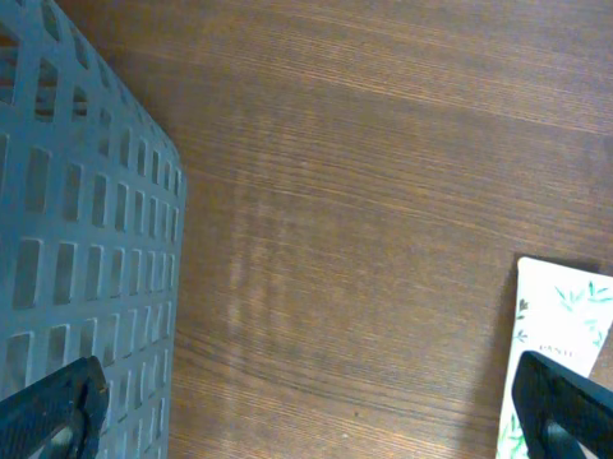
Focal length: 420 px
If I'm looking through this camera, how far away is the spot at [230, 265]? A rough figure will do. About 373 millimetres from the camera.
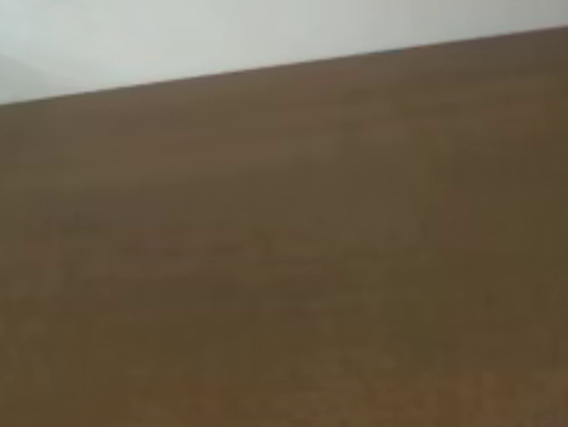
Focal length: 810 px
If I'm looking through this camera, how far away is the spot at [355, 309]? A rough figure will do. About 384 millimetres from the camera.
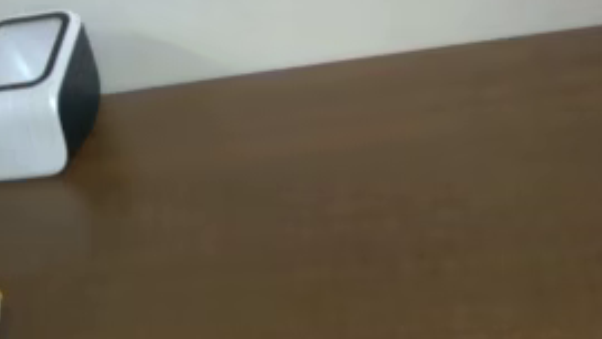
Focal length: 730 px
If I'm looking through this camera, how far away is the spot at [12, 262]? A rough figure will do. About 442 millimetres from the camera.
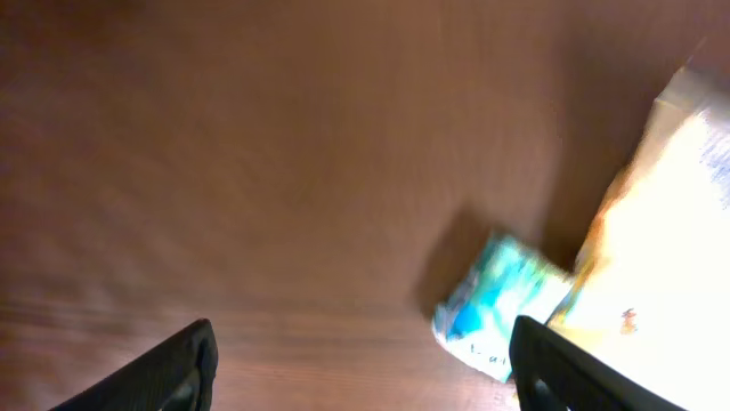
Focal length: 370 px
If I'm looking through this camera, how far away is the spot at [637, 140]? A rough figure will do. About 235 millimetres from the camera.
